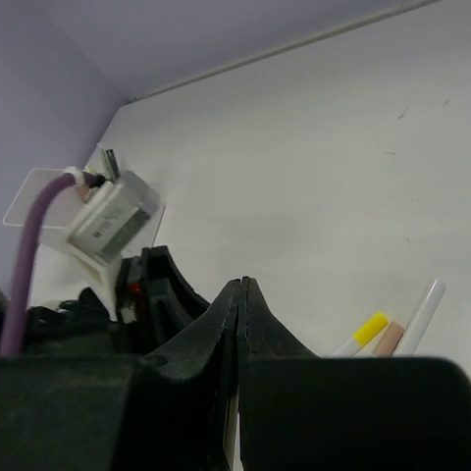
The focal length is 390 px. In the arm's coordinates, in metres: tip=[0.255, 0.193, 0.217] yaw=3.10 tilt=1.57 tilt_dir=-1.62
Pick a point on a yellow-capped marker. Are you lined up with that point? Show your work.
Yellow-capped marker: at (368, 331)
Where the gripper would land if it went straight down: (392, 411)
Error right in the image: about -0.004 m
Error up in the image: about 0.061 m
Image right, in the arm's axes = (cos(yaw), sin(yaw)) = (cos(3.10), sin(3.10)) = (-0.999, 0.042)
Image up, in the arm's axes = (-sin(yaw), cos(yaw)) = (-0.042, -0.999)
Move = error right * image right + error up * image up = -0.004 * (-0.999, 0.042) + 0.061 * (-0.042, -0.999) = (0.001, -0.061) m
Goal = tip + move = (0.255, 0.193) + (0.001, -0.061) = (0.256, 0.132) m
Length of the move = sqrt(0.001^2 + (-0.061)^2) = 0.061 m
Lined up (within 0.02 m)? 0.061 >= 0.02, so no
